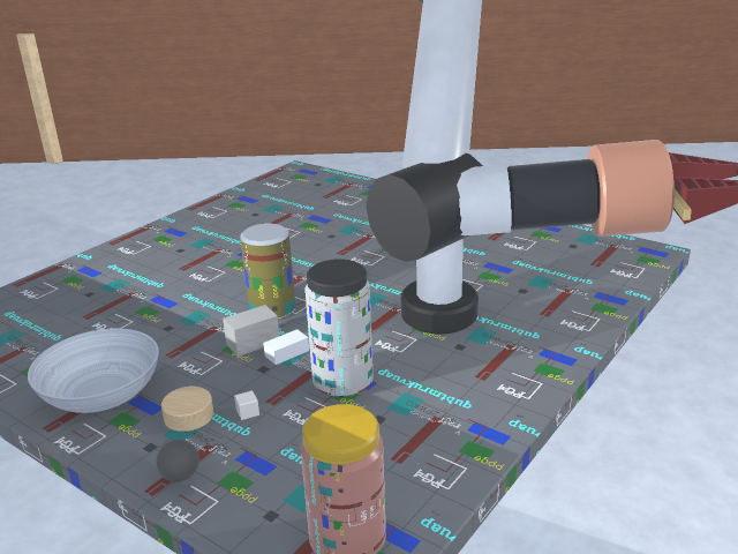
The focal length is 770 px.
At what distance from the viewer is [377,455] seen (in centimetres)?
65.1

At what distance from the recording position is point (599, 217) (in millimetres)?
684

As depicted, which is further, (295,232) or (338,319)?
(295,232)

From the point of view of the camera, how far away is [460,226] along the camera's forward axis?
0.689 m

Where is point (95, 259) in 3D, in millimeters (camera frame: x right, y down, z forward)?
(-451, -29, 1272)

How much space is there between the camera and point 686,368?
201.8 centimetres

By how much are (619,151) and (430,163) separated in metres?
0.164

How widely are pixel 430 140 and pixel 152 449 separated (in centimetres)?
44.8

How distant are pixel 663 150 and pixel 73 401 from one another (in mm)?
655

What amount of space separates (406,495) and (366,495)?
122 millimetres

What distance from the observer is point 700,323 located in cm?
221.2

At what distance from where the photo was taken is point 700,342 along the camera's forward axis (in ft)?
6.979

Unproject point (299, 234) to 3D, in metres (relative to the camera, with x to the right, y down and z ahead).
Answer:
(-0.120, -0.072, 1.330)

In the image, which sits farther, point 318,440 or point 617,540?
point 617,540

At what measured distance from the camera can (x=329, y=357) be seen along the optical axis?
2.894ft

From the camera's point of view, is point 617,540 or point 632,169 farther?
point 617,540

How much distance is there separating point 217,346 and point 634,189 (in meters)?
0.586

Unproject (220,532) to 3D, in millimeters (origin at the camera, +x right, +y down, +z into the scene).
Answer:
(-140, 242, 730)

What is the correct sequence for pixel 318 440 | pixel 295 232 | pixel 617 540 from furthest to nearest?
pixel 617 540
pixel 295 232
pixel 318 440

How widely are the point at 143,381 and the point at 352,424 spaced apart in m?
0.338

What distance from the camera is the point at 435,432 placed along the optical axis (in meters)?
0.850

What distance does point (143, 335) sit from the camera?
963 mm

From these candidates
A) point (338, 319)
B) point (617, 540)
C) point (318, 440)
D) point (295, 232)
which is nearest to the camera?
point (318, 440)
